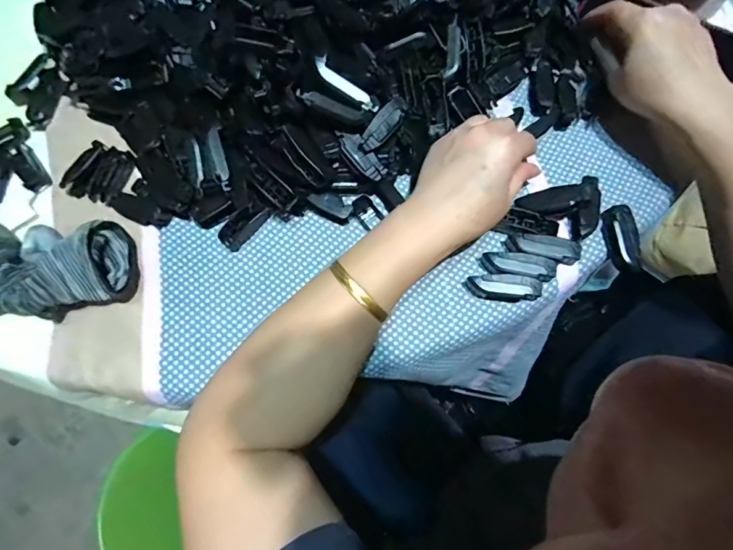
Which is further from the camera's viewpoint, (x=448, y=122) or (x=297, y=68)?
(x=448, y=122)

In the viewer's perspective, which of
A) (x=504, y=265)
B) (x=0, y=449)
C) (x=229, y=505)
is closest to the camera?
(x=229, y=505)

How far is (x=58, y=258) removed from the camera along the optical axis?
1.016 feet

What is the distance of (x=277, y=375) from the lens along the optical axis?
26.4 cm

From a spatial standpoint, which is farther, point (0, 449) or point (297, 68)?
point (0, 449)

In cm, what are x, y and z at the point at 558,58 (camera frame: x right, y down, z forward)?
(17.3, -19.3, 37.3)

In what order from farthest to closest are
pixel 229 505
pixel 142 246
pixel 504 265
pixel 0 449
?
pixel 0 449
pixel 142 246
pixel 504 265
pixel 229 505

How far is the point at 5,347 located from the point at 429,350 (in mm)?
340

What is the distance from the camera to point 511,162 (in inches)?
11.14

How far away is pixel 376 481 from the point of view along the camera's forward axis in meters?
0.389

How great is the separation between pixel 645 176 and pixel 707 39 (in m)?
0.101

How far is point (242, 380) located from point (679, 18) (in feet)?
1.289

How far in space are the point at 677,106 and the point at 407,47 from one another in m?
0.203

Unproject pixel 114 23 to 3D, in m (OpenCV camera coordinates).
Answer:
(-0.212, -0.212, 0.384)

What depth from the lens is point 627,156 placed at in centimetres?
35.1

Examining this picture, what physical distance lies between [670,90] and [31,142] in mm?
518

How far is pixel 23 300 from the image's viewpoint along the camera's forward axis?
0.313m

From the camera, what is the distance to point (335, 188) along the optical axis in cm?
34.4

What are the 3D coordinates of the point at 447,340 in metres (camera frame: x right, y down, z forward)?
(0.069, 0.055, 0.349)

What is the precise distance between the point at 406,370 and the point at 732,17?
1.501 feet

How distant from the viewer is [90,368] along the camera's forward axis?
32.6 cm

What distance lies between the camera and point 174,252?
35.3 centimetres

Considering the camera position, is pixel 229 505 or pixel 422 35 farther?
pixel 422 35
